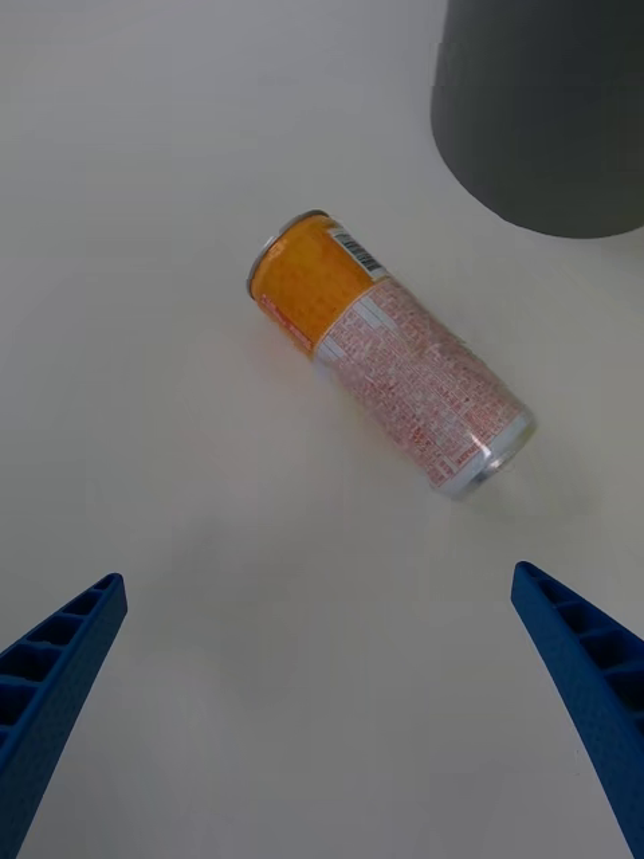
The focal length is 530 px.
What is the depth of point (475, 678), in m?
0.225
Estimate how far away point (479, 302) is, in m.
0.276
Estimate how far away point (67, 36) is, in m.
0.312
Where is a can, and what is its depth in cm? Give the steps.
Location: (325, 290)
Endpoints: (275, 236), (499, 467)
Size in the image = √((499 - 275)² + (467 - 236)²) = 322 px
True size ≈ 13.1 cm
Distance = focal length · true size / size in the image = 530 · 13.1 / 322 = 21.6 cm
